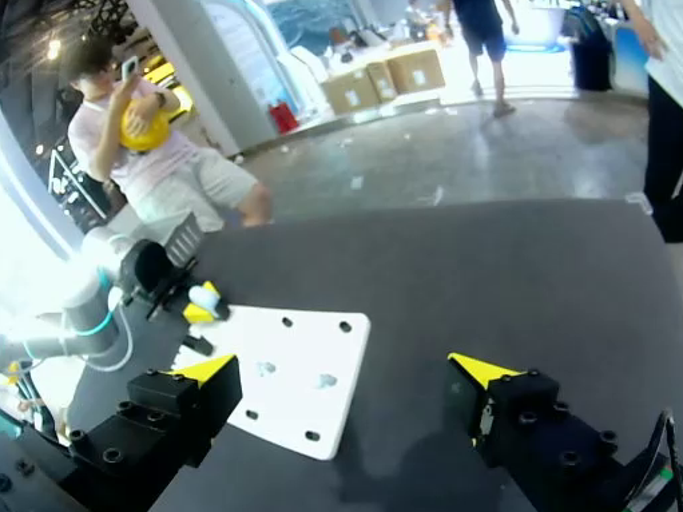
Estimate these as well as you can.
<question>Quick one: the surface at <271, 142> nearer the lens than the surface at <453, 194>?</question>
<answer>No.</answer>
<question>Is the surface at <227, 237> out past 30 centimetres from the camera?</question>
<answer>Yes.</answer>
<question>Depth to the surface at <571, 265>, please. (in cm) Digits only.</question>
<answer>23</answer>
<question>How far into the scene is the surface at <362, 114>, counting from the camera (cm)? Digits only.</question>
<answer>276</answer>
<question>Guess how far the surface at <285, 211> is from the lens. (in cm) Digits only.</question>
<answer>207</answer>
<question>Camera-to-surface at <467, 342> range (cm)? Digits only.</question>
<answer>24</answer>
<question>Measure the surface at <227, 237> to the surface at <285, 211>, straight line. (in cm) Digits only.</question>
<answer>154</answer>
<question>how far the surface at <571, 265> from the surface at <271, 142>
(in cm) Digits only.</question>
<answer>350</answer>
